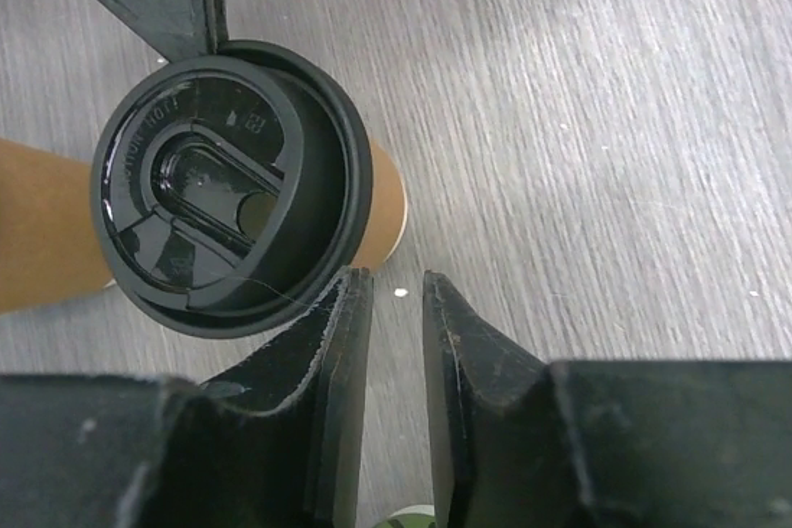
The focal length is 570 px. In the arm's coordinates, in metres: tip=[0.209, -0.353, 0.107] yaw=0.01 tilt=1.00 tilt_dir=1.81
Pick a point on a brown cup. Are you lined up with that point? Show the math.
Brown cup: pixel (45, 260)
Where the gripper would land if it went straight down: (470, 276)
Error right in the picture ≈ -0.160 m
Error up in the picture ≈ 0.006 m
Picture right, in the arm's axes = (cos(yaw), sin(yaw)) = (cos(0.01), sin(0.01)) = (1.000, 0.010)
Picture up, in the arm's axes = (-sin(yaw), cos(yaw)) = (-0.010, 1.000)
Move = error right × picture right + error up × picture up = -0.160 × (1.000, 0.010) + 0.006 × (-0.010, 1.000) = (-0.160, 0.004) m
Target = tip + move = (0.209, -0.353) + (-0.160, 0.004) = (0.049, -0.349) m
Distance to move = √((-0.160)² + 0.004²) = 0.160 m
Lined up (within 0.02 m)? 0.160 ≥ 0.02, so no
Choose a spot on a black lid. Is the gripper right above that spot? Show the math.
Black lid: pixel (230, 196)
Where the gripper would land if it went straight down: (470, 276)
Error right in the picture ≈ -0.042 m
Error up in the picture ≈ 0.022 m
Picture right, in the arm's axes = (cos(yaw), sin(yaw)) = (cos(0.01), sin(0.01)) = (1.000, 0.010)
Picture up, in the arm's axes = (-sin(yaw), cos(yaw)) = (-0.010, 1.000)
Move = error right × picture right + error up × picture up = -0.042 × (1.000, 0.010) + 0.022 × (-0.010, 1.000) = (-0.042, 0.022) m
Target = tip + move = (0.209, -0.353) + (-0.042, 0.022) = (0.167, -0.331) m
Distance to move = √((-0.042)² + 0.022²) = 0.047 m
Lined up (within 0.02 m)? 0.047 ≥ 0.02, so no
